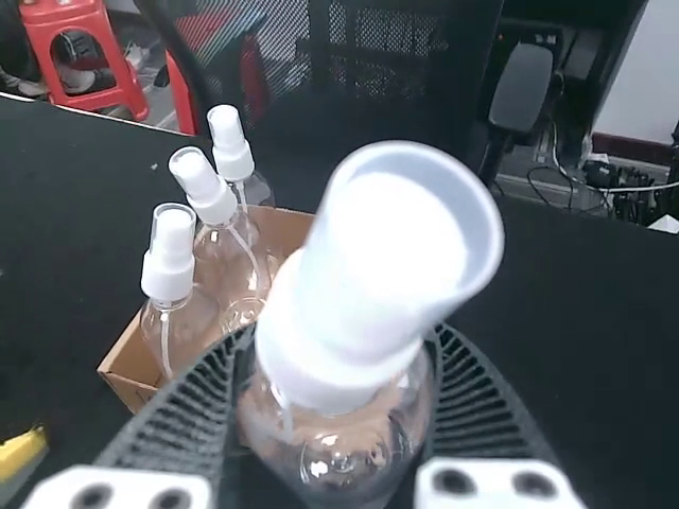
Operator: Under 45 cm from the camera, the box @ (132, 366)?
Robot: yep
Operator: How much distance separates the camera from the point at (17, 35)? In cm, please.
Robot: approximately 136.8 cm
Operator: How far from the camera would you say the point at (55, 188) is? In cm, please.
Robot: approximately 43.5 cm
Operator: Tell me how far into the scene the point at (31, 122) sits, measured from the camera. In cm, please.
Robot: approximately 50.3 cm
